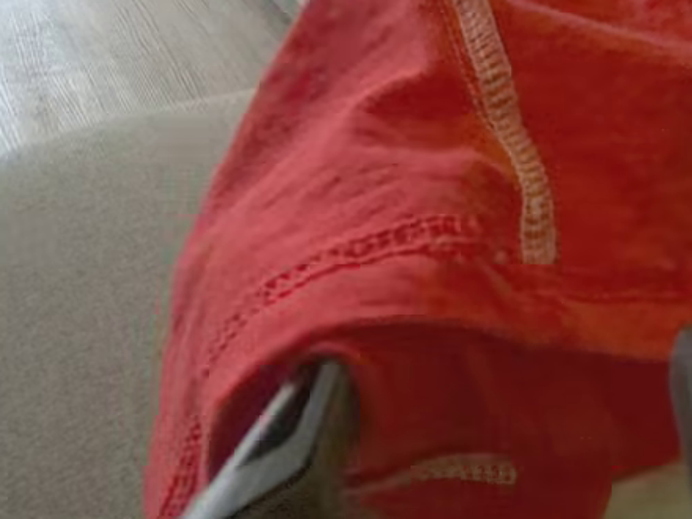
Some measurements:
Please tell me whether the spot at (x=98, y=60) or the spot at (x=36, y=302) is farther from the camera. The spot at (x=98, y=60)
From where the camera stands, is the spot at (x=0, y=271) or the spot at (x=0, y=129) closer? The spot at (x=0, y=271)
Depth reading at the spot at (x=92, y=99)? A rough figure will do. 103 centimetres
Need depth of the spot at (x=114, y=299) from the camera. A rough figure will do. 25 centimetres
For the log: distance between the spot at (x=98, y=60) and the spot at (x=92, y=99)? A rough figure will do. 11 centimetres
